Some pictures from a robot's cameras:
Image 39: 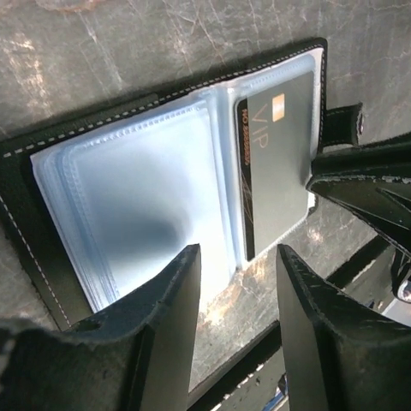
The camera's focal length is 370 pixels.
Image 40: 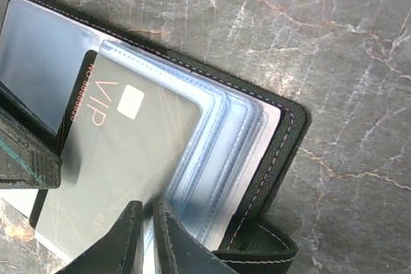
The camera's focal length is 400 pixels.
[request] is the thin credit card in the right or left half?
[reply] Left
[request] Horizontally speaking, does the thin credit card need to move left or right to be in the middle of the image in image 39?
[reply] Left
